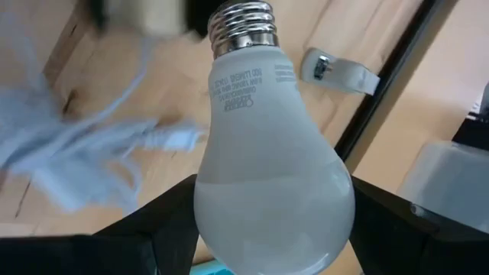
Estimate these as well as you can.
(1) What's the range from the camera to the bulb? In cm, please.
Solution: 7.9 cm
